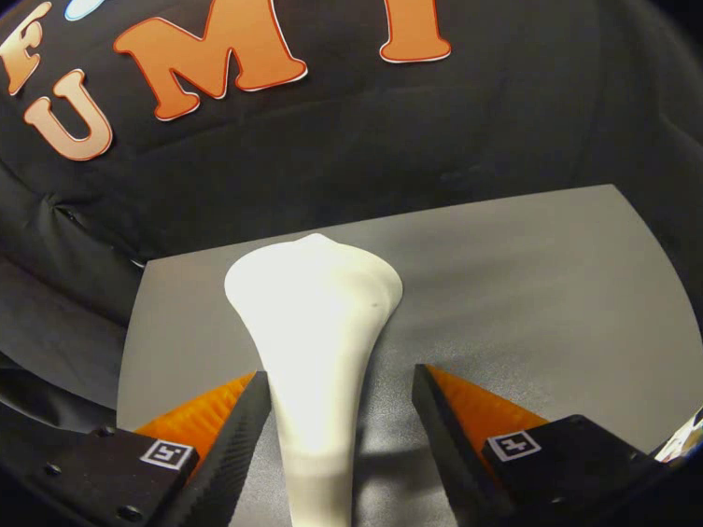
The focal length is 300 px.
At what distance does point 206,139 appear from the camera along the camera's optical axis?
648 mm

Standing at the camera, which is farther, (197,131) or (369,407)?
(197,131)

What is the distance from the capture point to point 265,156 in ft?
2.411

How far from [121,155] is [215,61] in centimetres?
41.5

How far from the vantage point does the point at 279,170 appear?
783 mm

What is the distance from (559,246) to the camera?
19.0cm

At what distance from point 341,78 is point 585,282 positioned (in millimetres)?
686

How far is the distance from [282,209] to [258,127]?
319mm

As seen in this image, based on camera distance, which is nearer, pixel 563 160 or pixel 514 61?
pixel 514 61

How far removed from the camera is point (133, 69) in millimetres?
399

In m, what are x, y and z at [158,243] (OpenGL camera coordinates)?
(-0.721, 0.075, -0.955)

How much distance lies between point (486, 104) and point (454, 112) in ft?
0.362

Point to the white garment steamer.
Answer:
[314,346]

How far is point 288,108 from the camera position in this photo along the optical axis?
2.053 ft

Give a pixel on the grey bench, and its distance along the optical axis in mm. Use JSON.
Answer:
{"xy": [554, 281], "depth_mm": 177}

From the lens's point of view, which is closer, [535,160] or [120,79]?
[120,79]

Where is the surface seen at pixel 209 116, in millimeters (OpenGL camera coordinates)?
(-346, 412, -591)

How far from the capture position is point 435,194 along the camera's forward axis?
93.5 cm

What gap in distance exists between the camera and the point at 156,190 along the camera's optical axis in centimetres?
75.0
